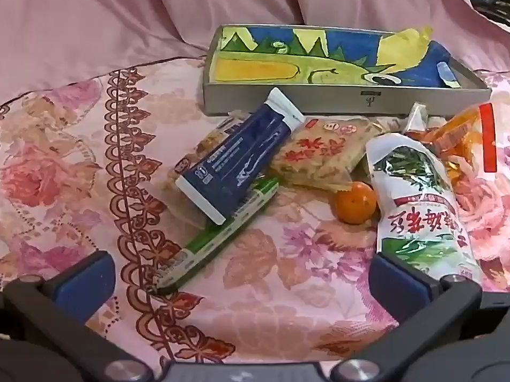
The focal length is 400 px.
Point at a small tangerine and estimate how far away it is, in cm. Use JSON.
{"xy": [355, 202], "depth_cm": 30.4}
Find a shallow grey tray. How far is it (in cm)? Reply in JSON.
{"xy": [334, 99], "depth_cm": 42.4}
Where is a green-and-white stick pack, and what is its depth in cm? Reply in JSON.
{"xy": [216, 234], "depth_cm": 28.1}
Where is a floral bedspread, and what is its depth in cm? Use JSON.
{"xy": [26, 194], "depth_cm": 31.3}
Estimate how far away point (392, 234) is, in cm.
27.2
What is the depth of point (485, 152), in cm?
33.2
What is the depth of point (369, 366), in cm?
5.9
